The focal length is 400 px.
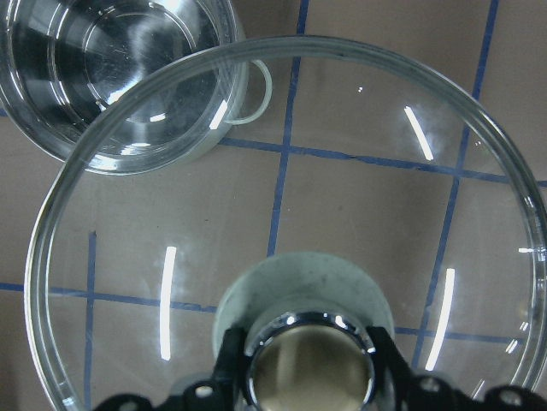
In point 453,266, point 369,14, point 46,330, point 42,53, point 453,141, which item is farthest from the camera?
point 453,266

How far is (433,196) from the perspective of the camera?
538 mm

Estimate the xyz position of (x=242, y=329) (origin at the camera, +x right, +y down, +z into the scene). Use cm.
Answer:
(-1.3, 4.6, 14.4)

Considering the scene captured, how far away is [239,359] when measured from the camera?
0.14 m

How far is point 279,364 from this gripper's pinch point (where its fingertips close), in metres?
0.04

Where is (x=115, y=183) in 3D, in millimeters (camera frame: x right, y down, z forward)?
(-217, -26, 526)

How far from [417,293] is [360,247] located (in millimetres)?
110

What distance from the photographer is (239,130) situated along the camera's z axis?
516mm

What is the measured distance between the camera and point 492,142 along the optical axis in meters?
0.18

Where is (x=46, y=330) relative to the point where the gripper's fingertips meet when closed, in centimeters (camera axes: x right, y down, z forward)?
(-12.0, -0.1, 2.5)

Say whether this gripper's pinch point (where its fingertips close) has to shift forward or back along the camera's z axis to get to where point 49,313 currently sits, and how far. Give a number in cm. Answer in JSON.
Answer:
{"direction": "forward", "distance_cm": 2.6}

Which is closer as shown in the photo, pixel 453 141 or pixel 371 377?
pixel 371 377

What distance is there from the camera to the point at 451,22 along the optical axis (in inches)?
19.49

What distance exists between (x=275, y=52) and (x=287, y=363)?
126mm

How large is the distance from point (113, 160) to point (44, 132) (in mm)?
71

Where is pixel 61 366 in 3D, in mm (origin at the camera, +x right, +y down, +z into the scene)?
(-104, 78, 188)

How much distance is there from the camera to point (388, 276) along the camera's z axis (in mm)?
560

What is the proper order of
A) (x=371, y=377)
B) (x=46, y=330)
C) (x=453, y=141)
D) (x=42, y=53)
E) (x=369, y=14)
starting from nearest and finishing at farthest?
(x=371, y=377), (x=46, y=330), (x=42, y=53), (x=369, y=14), (x=453, y=141)

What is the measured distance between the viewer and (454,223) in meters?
0.55

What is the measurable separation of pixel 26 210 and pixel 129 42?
26.8 cm

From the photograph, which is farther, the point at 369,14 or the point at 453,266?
the point at 453,266

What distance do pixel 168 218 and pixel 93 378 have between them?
260 millimetres

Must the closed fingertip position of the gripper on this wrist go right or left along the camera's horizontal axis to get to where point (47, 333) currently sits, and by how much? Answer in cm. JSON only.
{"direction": "left", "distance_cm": 11.9}

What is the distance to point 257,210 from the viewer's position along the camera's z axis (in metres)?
0.54

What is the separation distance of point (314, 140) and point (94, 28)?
29.1 cm

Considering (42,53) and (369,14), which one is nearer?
(42,53)

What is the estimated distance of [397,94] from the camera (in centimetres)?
51.1
